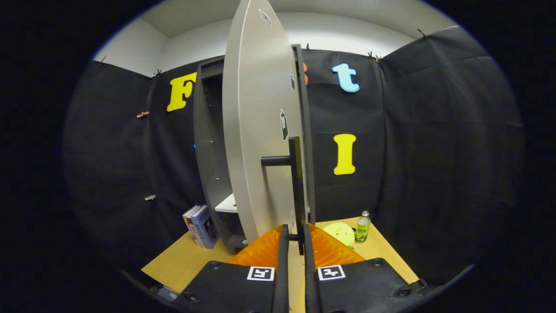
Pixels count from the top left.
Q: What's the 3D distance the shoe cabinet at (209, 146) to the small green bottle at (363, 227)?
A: They're about 0.738 m apart.
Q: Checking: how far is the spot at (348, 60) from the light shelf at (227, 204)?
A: Around 1.251 m.
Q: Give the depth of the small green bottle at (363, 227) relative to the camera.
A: Looks like 0.558 m.
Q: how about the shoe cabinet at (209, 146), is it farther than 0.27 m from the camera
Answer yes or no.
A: yes
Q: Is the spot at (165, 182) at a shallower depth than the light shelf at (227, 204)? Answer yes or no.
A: no
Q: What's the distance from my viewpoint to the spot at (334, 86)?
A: Looks like 0.895 m.
